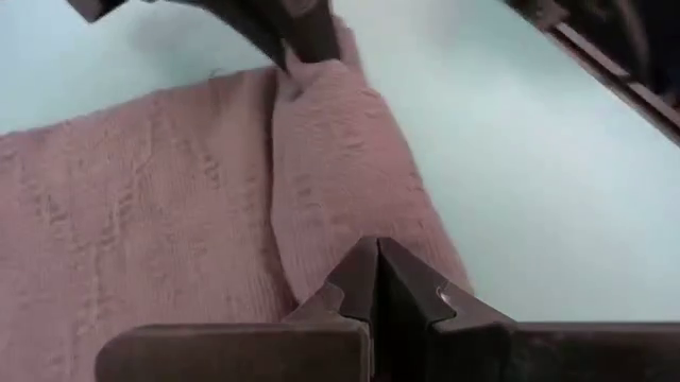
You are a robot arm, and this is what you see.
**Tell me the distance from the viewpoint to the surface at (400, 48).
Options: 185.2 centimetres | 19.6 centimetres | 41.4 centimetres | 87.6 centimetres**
19.6 centimetres

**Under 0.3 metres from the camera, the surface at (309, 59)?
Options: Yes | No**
Yes

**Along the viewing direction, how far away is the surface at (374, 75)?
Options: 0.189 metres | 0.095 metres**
0.189 metres

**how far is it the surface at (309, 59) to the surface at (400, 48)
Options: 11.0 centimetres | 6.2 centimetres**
6.2 centimetres

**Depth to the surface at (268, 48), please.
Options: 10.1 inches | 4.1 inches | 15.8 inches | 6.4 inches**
6.4 inches

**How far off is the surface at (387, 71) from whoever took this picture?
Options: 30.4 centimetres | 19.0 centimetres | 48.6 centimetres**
19.0 centimetres

